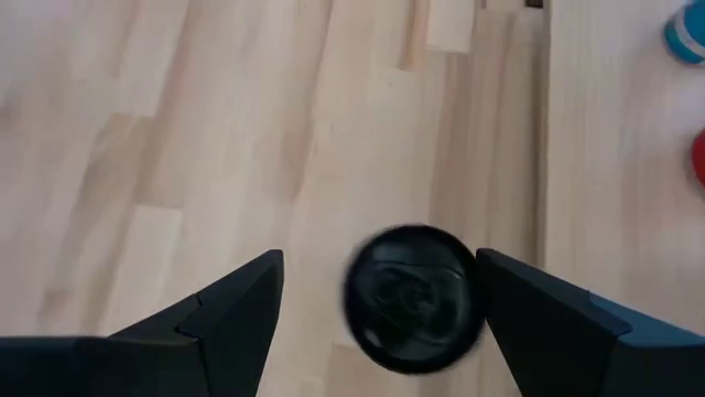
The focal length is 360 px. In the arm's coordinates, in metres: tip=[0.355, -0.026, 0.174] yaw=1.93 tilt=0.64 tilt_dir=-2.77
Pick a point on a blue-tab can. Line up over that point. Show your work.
Blue-tab can: pixel (684, 31)
Going straight down, the gripper lands at: (381, 263)
Gap right in the image ≈ 0.236 m
Gap up in the image ≈ 0.182 m
Image right, in the arm's axes = (cos(yaw), sin(yaw)) = (cos(1.93), sin(1.93)) = (-0.352, 0.936)
Image up, in the arm's axes = (-sin(yaw), cos(yaw)) = (-0.936, -0.352)
Move = gap right × image right + gap up × image up = 0.236 × (-0.352, 0.936) + 0.182 × (-0.936, -0.352) = (-0.253, 0.157) m
Target = tip + move = (0.355, -0.026) + (-0.253, 0.157) = (0.102, 0.131) m
Distance to move = √((-0.253)² + 0.157²) = 0.298 m
Lined up to begin with (within 0.02 m)? 0.298 ≥ 0.02, so no
